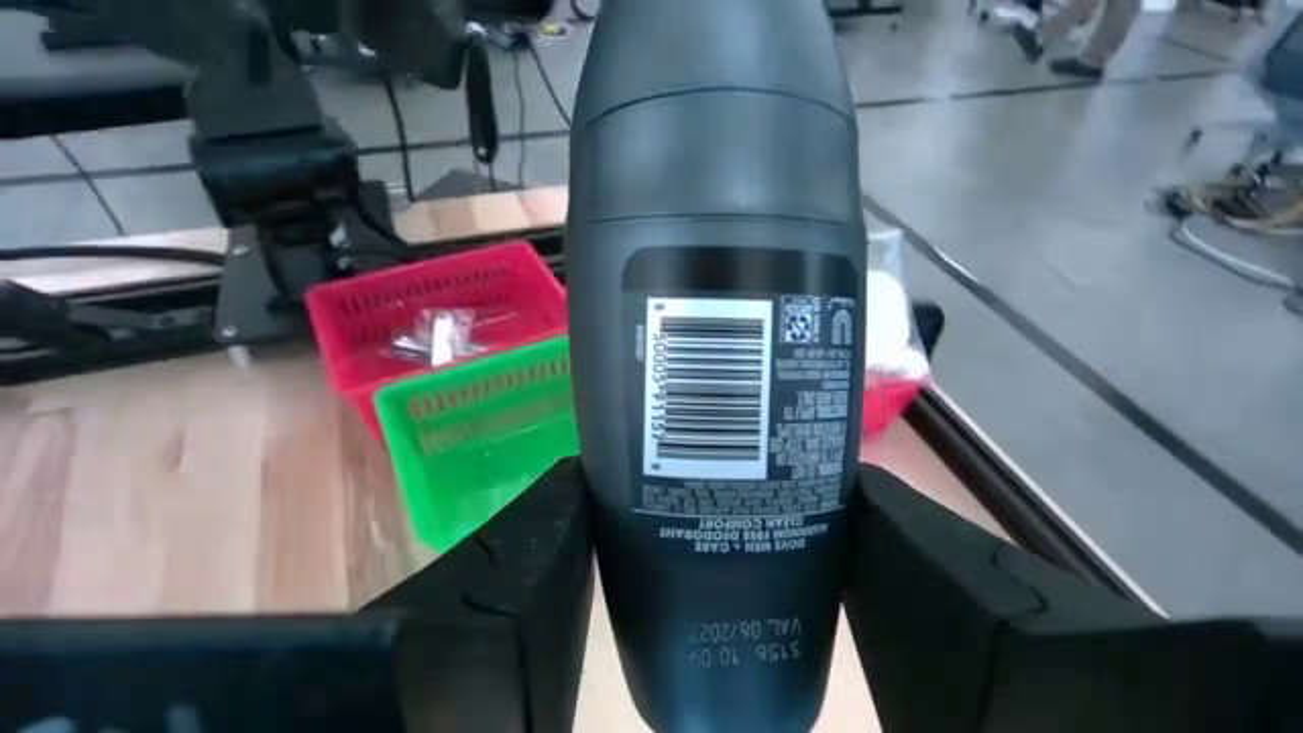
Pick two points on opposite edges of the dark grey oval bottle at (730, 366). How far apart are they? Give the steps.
Physical size ≈ 4.0 cm
Edge pixels: (573, 366), (862, 366)
Size in the image = 862 - 573 = 289 px
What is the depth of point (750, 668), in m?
0.085
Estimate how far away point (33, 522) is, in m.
0.351
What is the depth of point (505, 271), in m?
0.491
